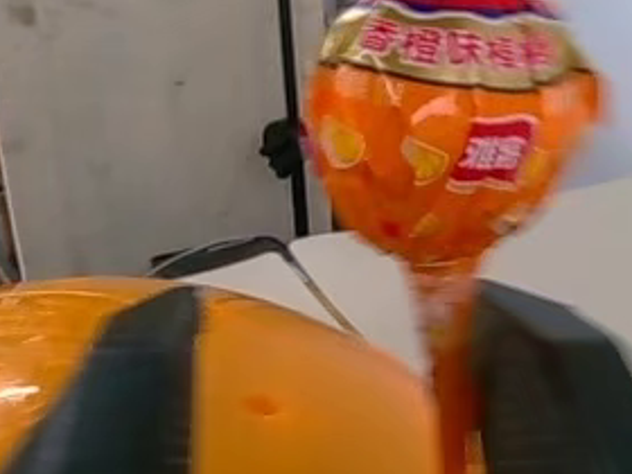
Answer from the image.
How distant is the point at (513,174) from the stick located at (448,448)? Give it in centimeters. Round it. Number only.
3
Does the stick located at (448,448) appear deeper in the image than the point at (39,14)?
No
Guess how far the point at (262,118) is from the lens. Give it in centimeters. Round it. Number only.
101
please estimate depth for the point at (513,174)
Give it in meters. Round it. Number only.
0.10
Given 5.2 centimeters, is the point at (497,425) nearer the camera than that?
No
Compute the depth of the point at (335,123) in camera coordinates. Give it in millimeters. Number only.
101
